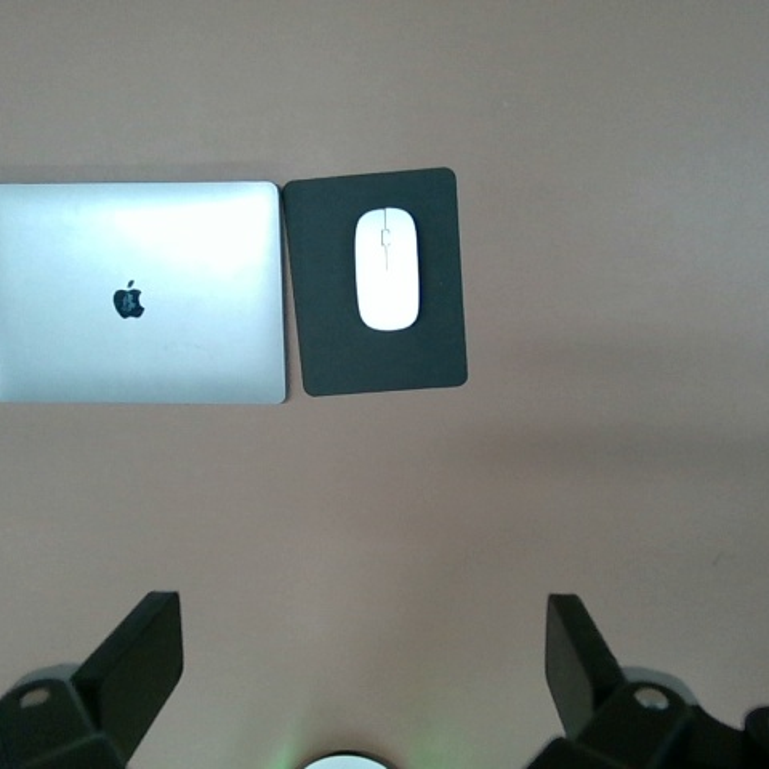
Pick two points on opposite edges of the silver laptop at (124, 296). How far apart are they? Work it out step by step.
Physical size ≈ 20.9 cm
Edge pixels: (124, 185), (124, 401)
Size in pixels = 401 - 185 = 216 px
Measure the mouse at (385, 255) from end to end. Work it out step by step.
Physical size ≈ 11.4 cm
Edge pixels: (383, 209), (390, 330)
Size in pixels = √((390 - 383)² + (330 - 209)²) = 121 px
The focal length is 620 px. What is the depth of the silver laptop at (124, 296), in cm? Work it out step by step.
Distance = focal length · physical size / size in pixels = 620 · 20.9 / 216 = 60.0 cm
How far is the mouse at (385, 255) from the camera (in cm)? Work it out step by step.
Distance = focal length · physical size / size in pixels = 620 · 11.4 / 121 = 58.4 cm
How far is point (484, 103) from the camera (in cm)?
56.7
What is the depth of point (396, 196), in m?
0.583
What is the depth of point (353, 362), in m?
0.614
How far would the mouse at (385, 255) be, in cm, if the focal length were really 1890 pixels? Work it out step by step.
Distance = focal length · physical size / size in pixels = 1890 · 11.4 / 121 = 178.1 cm
